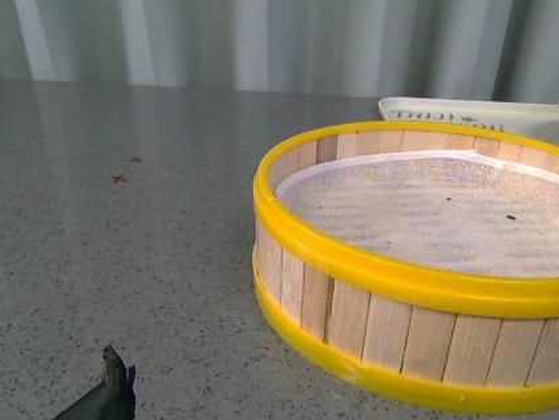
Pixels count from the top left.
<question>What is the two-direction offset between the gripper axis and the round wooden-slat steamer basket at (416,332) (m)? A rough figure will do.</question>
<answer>0.04 to the right and 0.06 down</answer>
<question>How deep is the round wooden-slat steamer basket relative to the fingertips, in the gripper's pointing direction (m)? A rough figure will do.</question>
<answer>0.10</answer>
